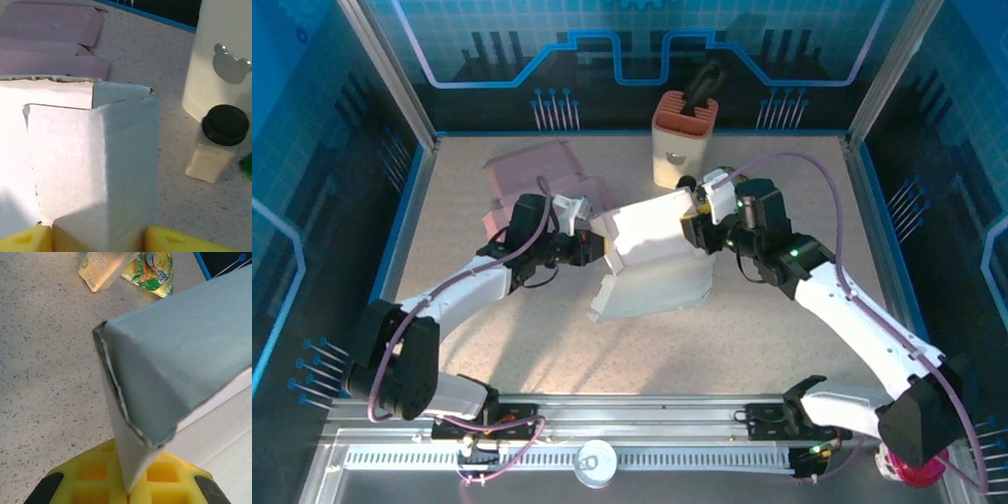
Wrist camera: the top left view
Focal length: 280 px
The forward offset of the small black-capped bottle at (218, 142) from the gripper's fingertips along the gripper's pointing direction is 17.3 centimeters.
The TCP, moving up or down in the tool frame to center on the box at (78, 150), needs to go 3.6 centimeters up.
Compared with the fingertips, the small black-capped bottle at (218, 142) sits off to the side by 12.2 centimeters to the right.
